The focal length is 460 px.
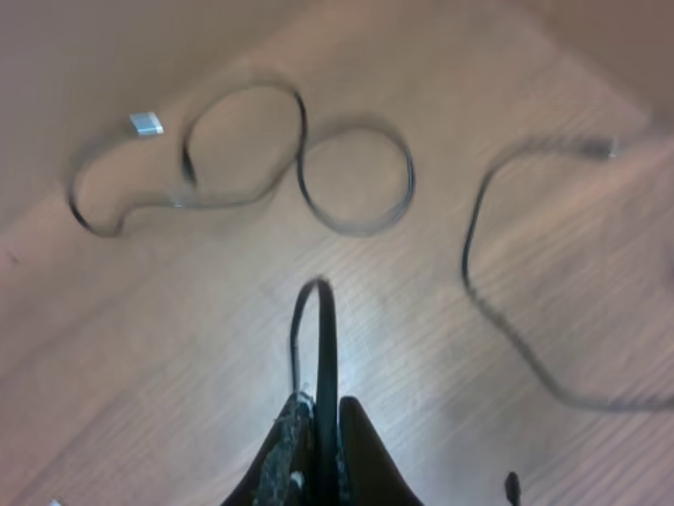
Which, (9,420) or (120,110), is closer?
(9,420)

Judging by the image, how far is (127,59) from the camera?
473 mm

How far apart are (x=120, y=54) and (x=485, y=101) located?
388 mm

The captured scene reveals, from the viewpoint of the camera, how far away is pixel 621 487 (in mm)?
376

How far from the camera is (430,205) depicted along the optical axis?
0.466 metres

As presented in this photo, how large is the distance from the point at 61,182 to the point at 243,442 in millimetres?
370

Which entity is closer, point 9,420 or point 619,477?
point 619,477

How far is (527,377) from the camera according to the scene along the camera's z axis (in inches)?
16.12

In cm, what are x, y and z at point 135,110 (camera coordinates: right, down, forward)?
(-23.6, -16.7, 52.9)

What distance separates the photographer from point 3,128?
44.7 centimetres

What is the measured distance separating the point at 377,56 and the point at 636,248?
13.37 inches

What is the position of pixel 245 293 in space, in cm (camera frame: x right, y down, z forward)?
(-9.4, 4.1, 46.5)

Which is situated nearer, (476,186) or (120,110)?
(476,186)

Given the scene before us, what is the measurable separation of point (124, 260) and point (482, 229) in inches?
14.95

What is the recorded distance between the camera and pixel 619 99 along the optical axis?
0.474m

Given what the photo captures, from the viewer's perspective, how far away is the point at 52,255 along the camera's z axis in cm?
50.8

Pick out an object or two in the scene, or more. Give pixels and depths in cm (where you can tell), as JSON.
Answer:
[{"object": "silvery plug", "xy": [148, 125], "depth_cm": 53.8}, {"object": "cables", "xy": [327, 332]}]

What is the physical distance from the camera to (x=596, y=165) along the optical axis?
457mm
